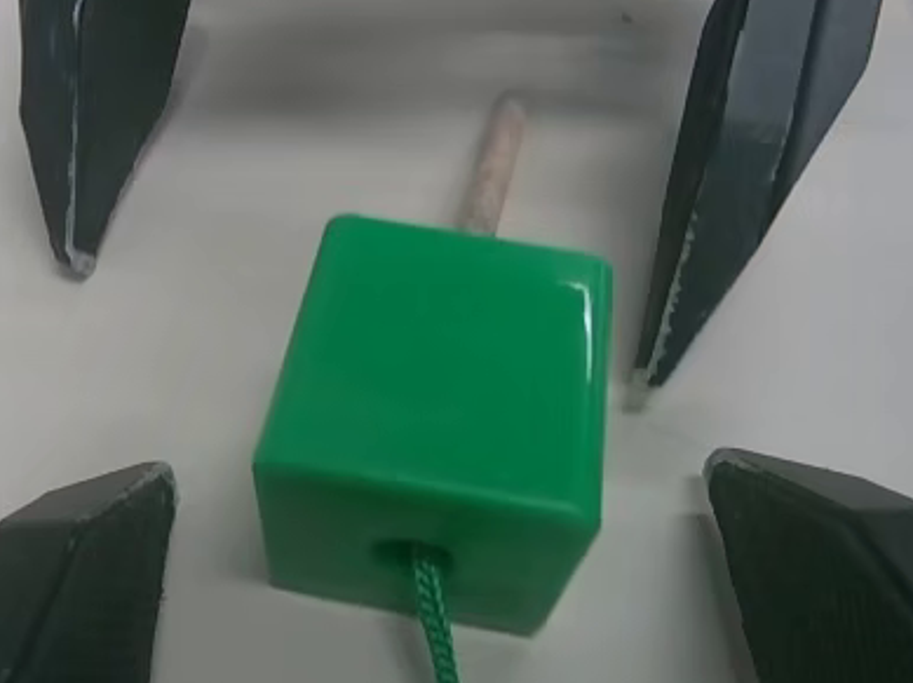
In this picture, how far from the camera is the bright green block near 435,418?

8.2 cm

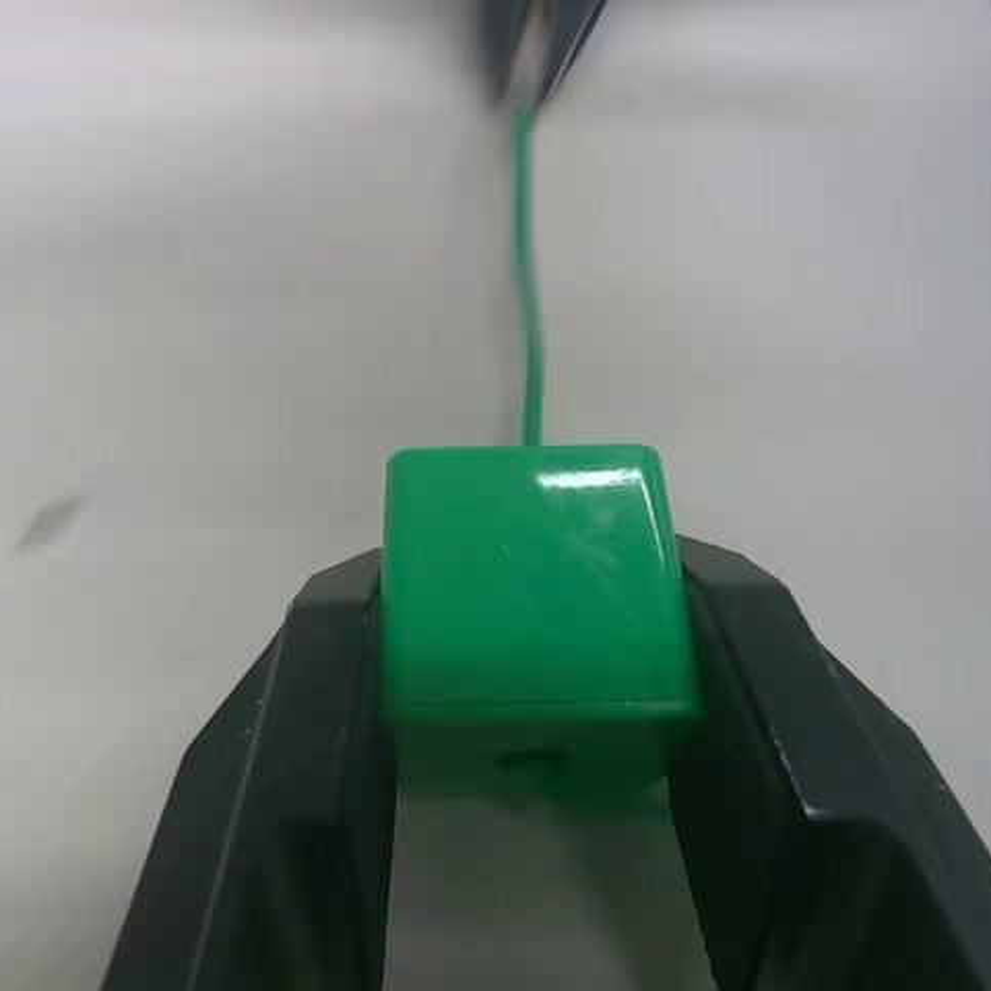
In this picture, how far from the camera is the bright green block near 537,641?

7.0 cm

